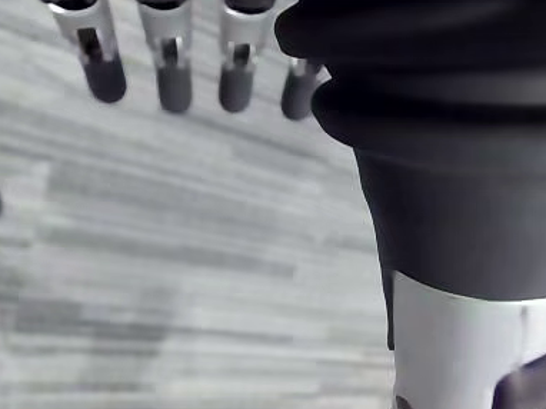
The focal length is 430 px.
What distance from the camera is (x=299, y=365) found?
819 millimetres

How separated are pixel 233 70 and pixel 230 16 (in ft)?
0.129

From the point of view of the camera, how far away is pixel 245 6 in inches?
4.77

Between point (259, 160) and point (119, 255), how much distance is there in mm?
274

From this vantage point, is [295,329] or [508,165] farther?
[295,329]

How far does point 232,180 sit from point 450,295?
0.639 m

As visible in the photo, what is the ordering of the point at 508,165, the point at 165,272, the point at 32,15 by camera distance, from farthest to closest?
the point at 165,272, the point at 32,15, the point at 508,165

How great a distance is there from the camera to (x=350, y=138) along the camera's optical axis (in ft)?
0.229

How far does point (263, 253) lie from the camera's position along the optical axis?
0.750 meters

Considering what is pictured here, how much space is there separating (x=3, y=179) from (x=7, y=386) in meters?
0.278

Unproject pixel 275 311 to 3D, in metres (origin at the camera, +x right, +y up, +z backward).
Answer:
(0.002, -0.188, -0.776)

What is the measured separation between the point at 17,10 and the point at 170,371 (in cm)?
55.7

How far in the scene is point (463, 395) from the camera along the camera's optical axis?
7.9 centimetres

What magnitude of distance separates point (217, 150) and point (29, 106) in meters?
0.281

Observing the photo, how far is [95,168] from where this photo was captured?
579 millimetres

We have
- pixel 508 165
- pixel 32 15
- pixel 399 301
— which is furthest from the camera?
pixel 32 15

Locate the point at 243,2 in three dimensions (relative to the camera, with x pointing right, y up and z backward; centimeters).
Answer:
(-0.8, 5.5, -11.8)

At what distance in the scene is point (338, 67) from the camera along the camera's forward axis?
6.9 cm

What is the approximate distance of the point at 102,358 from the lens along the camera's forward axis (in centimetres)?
61.5

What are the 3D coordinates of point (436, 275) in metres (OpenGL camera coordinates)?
(0.025, -0.011, -0.071)

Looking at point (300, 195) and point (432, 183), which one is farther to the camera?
point (300, 195)

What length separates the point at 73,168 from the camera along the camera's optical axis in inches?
22.25

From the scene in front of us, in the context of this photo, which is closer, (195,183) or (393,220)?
(393,220)
